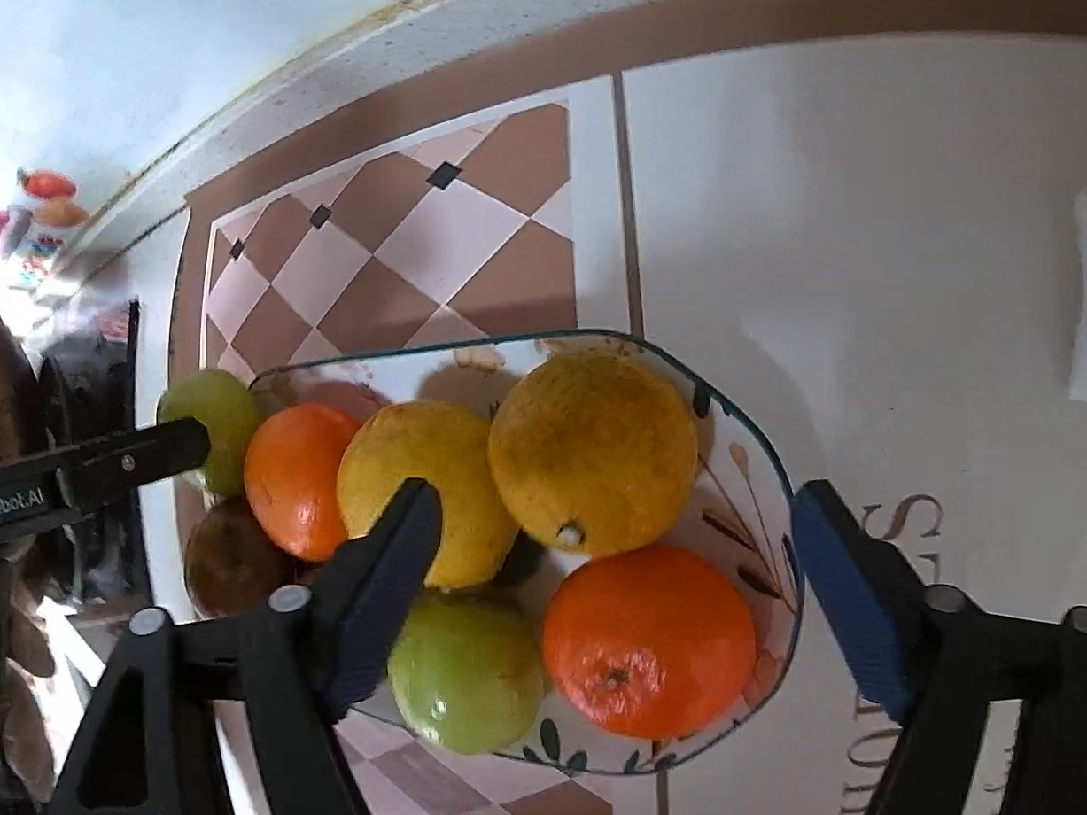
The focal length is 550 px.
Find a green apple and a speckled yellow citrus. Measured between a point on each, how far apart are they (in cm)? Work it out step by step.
Green apple: at (464, 671), depth: about 14.4 cm
Speckled yellow citrus: at (593, 453), depth: about 12.8 cm
Difference in the image plane: about 8.7 cm
Depth difference = 14.4 - 12.8 = 1.6 cm
Distance = sqrt(difference in the image plane^2 + depth difference^2) = sqrt(8.7^2 + 1.6^2) = 8.8 cm
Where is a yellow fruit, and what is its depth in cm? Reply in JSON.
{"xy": [430, 441], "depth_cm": 15.1}
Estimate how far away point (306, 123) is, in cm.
26.2
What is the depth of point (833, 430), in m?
0.171
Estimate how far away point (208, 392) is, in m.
0.184
